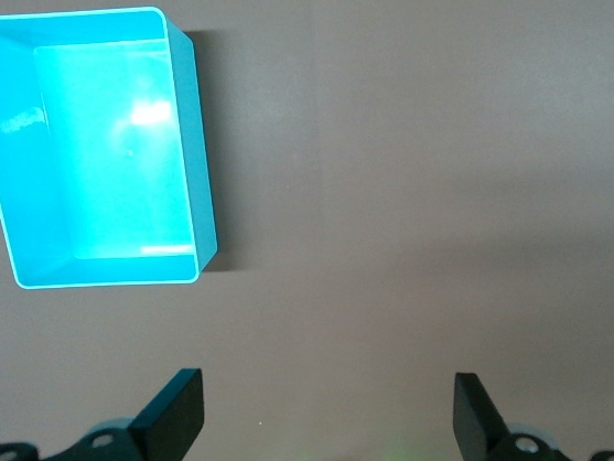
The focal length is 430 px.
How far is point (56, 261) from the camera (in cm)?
61.1
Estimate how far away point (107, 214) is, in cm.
62.0
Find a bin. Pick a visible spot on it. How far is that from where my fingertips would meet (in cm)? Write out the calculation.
Where the fingertips would meet: at (329, 396), depth ~ 16.4 cm
Bin: at (190, 143), depth ~ 53.7 cm
Ahead = object depth - fingertip depth = 53.7 - 16.4 = 37.3 cm
Right of the fingertips ~ -19.9 cm
Down from the fingertips ~ -17.7 cm
Total distance = sqrt(ahead**2 + right**2 + down**2) = sqrt(37.3**2 + (-19.9)**2 + (-17.7)**2) = 45.8 cm
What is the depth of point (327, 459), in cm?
70.6
